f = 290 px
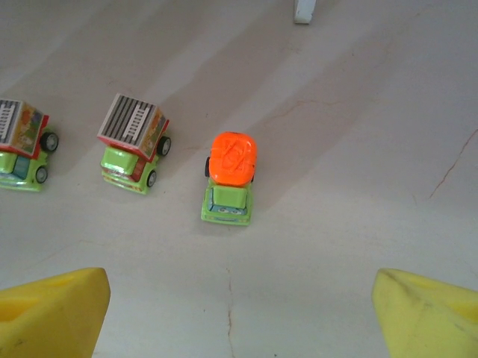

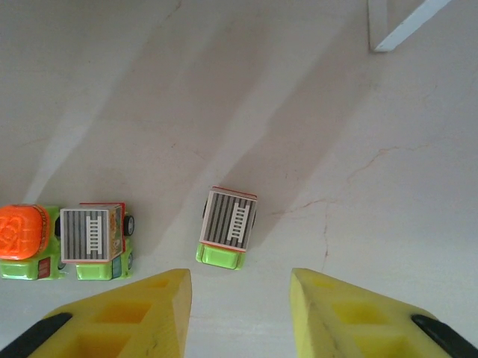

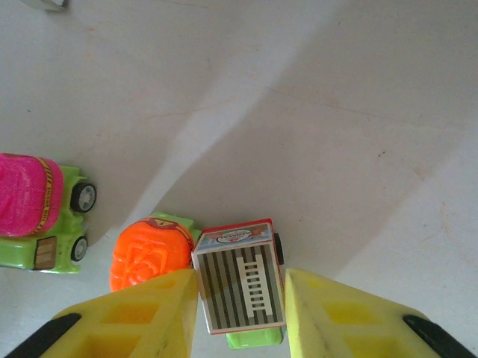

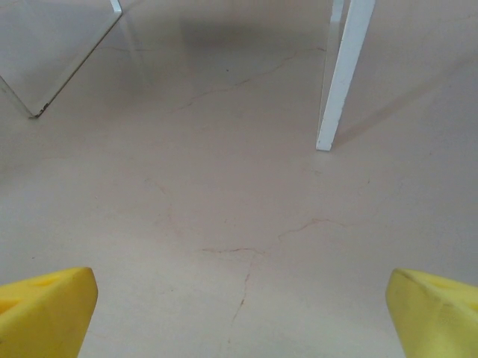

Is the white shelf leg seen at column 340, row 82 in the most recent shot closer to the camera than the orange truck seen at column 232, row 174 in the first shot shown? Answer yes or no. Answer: no
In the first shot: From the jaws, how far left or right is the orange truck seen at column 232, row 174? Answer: left: 0.5 centimetres
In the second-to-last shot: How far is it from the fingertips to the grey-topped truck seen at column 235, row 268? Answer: approximately 0.5 centimetres
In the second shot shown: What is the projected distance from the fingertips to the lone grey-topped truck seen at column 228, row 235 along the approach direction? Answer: approximately 5.6 centimetres
